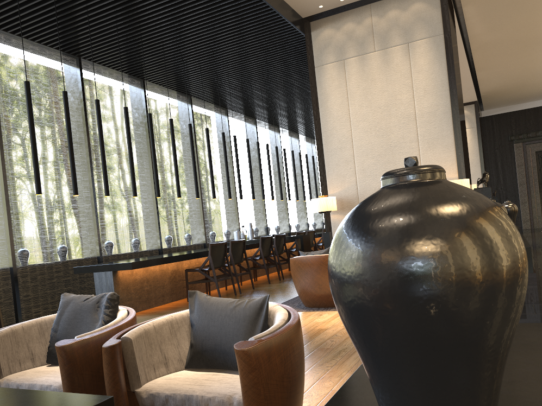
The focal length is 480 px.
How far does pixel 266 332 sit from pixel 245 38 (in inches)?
266

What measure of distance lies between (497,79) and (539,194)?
5.45 metres

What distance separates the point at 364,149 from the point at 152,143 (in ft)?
10.4

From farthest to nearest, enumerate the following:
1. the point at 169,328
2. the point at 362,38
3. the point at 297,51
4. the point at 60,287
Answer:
the point at 297,51 → the point at 362,38 → the point at 60,287 → the point at 169,328

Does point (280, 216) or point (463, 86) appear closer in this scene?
point (463, 86)

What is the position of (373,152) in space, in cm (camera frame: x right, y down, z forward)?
(153, -75, 728)

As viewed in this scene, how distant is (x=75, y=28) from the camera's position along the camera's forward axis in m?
6.74

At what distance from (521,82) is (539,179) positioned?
439 centimetres

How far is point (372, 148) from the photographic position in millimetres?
7283

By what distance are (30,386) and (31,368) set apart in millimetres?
302

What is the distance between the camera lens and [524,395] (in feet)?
3.19

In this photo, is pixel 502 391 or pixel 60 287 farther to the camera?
pixel 60 287

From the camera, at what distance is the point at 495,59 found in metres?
11.7

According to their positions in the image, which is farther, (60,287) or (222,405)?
(60,287)

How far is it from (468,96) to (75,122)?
11.2 meters

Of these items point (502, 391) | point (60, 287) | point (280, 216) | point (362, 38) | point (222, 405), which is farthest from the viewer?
point (280, 216)

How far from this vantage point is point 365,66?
24.1ft

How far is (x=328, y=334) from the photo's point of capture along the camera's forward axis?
397cm

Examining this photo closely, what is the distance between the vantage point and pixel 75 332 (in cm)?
238

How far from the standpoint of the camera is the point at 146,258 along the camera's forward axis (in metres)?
7.05

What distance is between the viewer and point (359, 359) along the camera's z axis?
314 centimetres

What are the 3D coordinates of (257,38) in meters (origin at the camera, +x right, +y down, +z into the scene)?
(-0.21, -2.58, 7.73)

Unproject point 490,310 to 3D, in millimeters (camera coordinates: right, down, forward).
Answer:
(301, 147, 653)
